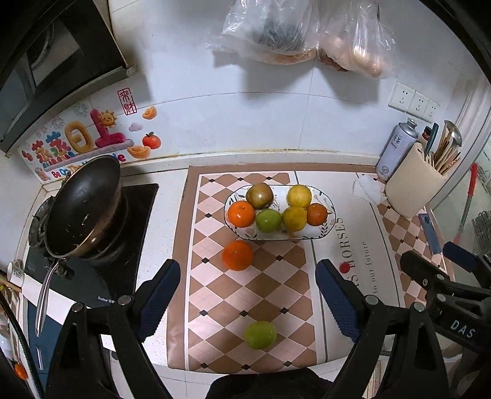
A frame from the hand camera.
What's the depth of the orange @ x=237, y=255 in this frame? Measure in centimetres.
About 37.2 centimetres from the camera.

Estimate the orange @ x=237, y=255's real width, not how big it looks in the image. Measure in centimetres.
Somewhere near 6.1 centimetres.

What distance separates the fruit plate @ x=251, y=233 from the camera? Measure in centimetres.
Estimated at 44.0 centimetres.

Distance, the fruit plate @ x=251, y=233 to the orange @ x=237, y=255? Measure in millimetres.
They're about 83 millimetres apart.

